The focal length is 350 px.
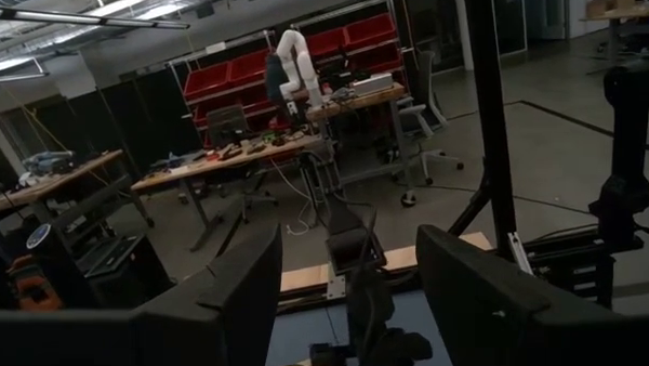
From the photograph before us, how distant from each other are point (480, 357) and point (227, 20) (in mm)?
5531

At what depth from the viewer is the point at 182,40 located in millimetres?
4925

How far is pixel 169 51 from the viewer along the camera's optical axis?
4.957 m

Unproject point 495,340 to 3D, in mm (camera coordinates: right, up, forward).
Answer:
(33, -31, 68)

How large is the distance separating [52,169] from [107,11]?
226.2 centimetres

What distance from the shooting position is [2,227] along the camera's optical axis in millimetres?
3046

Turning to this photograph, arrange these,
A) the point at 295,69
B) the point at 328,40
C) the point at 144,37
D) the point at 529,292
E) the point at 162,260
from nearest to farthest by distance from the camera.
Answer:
the point at 529,292, the point at 295,69, the point at 162,260, the point at 328,40, the point at 144,37

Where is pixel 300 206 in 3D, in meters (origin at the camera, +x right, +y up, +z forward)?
(-0.247, -0.235, 3.541)

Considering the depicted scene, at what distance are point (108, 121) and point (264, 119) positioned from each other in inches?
91.95

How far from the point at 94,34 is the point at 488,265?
6.149 metres

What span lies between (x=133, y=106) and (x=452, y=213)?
12.728ft

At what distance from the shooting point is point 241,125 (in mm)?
3404

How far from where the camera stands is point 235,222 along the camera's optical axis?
3631mm

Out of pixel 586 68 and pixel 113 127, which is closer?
pixel 113 127

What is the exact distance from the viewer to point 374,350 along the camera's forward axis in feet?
1.591

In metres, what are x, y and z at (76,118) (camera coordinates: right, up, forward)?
(-3.186, 0.826, 4.410)

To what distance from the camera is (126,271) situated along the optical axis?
7.406 ft

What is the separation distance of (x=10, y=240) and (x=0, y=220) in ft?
0.725

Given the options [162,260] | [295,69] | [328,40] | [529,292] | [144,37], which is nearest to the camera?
[529,292]

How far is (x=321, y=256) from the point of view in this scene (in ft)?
8.628

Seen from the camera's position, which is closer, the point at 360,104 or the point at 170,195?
the point at 360,104

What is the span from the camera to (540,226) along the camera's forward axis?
7.607 feet

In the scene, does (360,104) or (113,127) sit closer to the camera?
(360,104)
